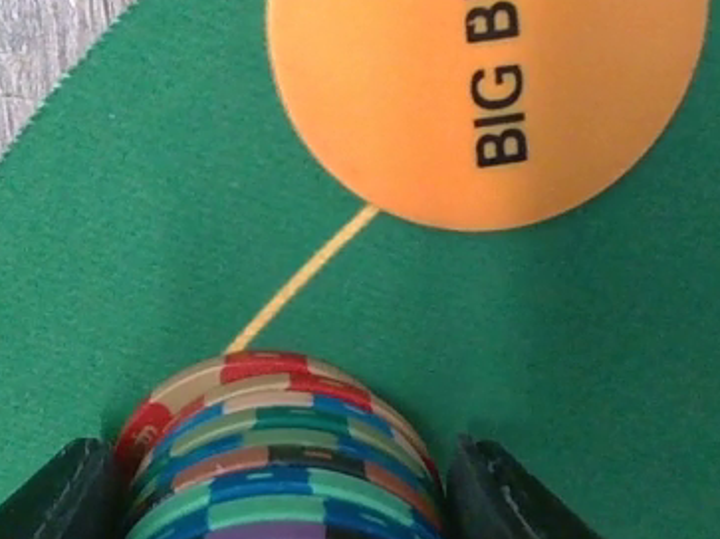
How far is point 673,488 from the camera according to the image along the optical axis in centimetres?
11.1

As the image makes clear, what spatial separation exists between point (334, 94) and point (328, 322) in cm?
2.8

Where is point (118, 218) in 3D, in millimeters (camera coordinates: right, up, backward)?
(-29, 6, -89)

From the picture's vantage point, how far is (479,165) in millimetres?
90

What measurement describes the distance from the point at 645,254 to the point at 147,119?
63mm

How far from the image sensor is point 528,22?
0.085 meters

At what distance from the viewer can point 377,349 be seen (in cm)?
9.9

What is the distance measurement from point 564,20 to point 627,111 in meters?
0.013

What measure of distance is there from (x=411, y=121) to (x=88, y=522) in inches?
2.11

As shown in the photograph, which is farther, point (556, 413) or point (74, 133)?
point (556, 413)

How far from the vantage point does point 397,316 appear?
9.8 centimetres

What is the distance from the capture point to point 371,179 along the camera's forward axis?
89mm

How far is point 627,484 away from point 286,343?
5.0 cm

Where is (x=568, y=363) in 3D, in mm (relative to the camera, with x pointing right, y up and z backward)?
(26, -12, -103)

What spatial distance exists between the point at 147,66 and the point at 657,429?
8.0cm

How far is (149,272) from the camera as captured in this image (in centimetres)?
9.2

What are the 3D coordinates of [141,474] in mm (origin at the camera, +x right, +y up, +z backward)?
(-24, -23, -85)

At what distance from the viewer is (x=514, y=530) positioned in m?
0.074

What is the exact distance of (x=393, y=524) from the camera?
7.6cm
